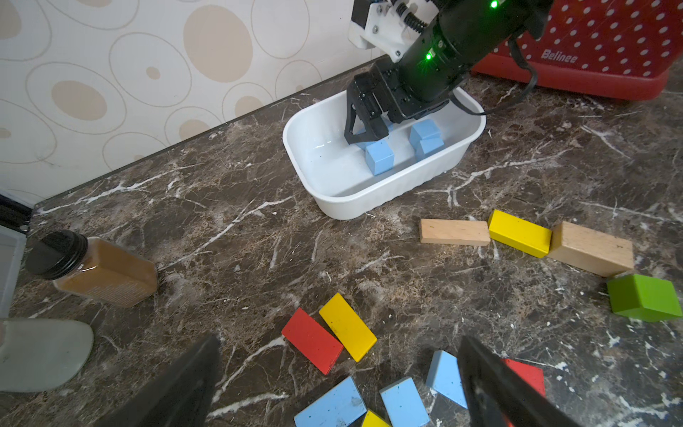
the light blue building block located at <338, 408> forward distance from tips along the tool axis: 0.05 meters
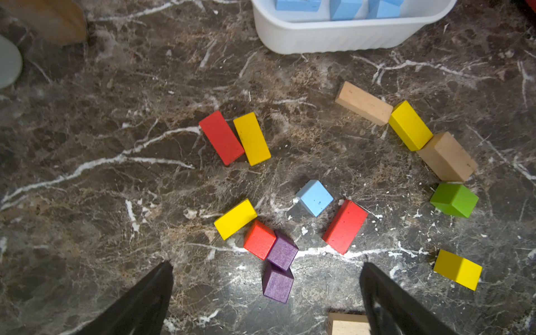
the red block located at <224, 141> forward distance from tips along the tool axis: 0.16 meters
